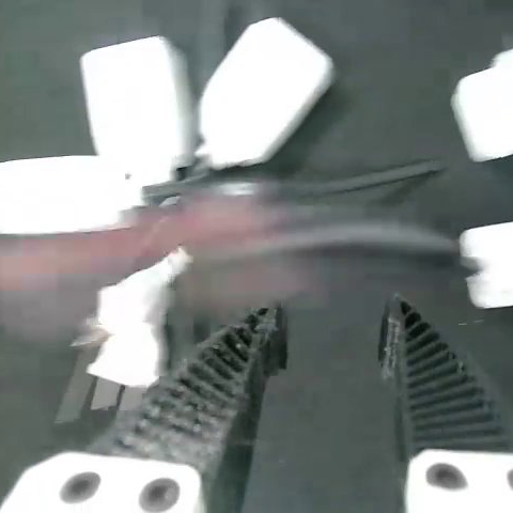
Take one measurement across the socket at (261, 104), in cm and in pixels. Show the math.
Physical size ≈ 3.7 cm
Opposite edges: (216, 70), (295, 130)
Size in the image = √((295 - 216)² + (130 - 70)²) = 99 px
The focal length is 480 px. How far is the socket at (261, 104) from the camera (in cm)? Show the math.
Distance = focal length · physical size / size in the image = 480 · 3.7 / 99 = 17.9 cm
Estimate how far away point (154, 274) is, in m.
0.203
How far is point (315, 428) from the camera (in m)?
0.195
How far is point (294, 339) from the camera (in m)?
0.197
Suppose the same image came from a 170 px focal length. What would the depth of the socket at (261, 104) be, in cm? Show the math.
Distance = focal length · physical size / size in the image = 170 · 3.7 / 99 = 6.4 cm
